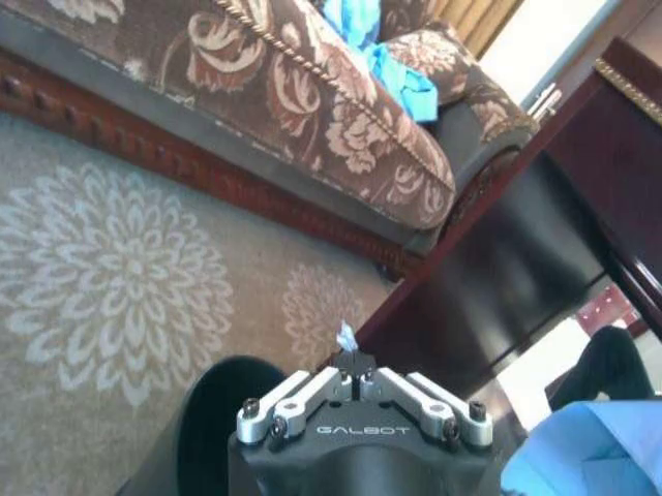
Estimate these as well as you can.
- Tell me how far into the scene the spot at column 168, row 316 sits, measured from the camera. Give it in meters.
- 0.697 m
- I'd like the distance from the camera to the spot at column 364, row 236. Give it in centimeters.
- 123.4 cm
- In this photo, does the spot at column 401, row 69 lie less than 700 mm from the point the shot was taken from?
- no
